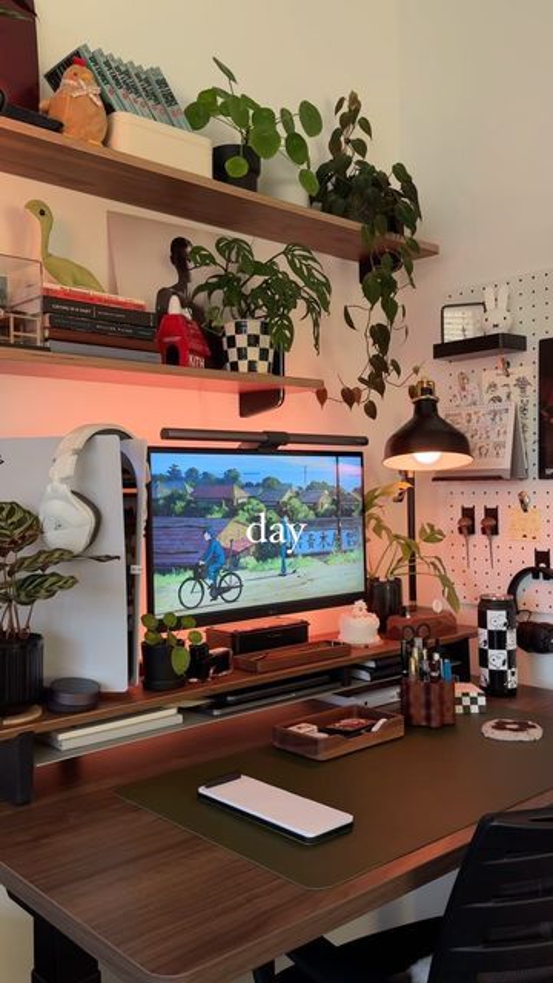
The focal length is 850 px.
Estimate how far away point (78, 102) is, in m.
1.538
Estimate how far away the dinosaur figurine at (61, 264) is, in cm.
158.1
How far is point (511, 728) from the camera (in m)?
1.630
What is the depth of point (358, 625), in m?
1.880
